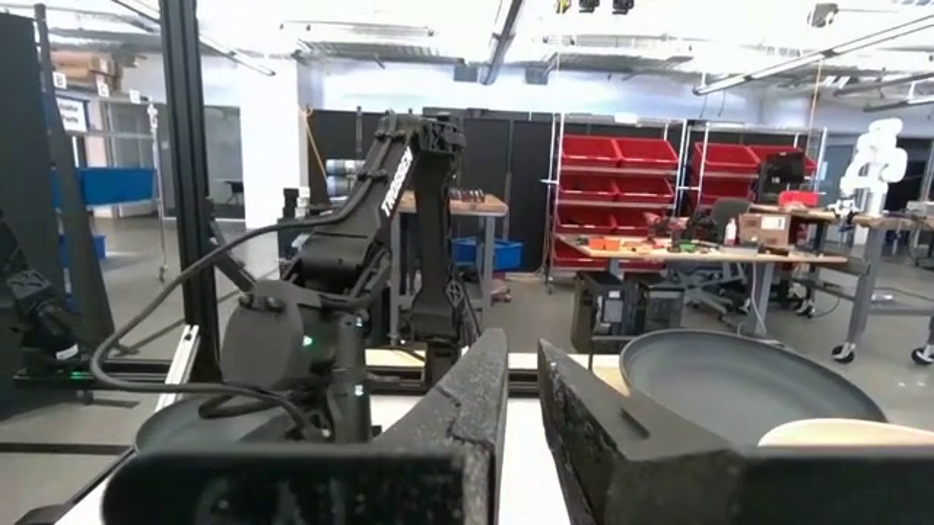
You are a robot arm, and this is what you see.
Q: How much should the hand move in the plane normal to the approach direction to point right at the black plate located at (737, 384)? A rough figure will do.
A: Slide 24 cm to the right and 20 cm down.
Q: Looking down the gripper's axis, how far ahead of the tips is the black plate located at (737, 384)? A rough figure will do.
A: The black plate located at (737, 384) is 27 cm ahead.
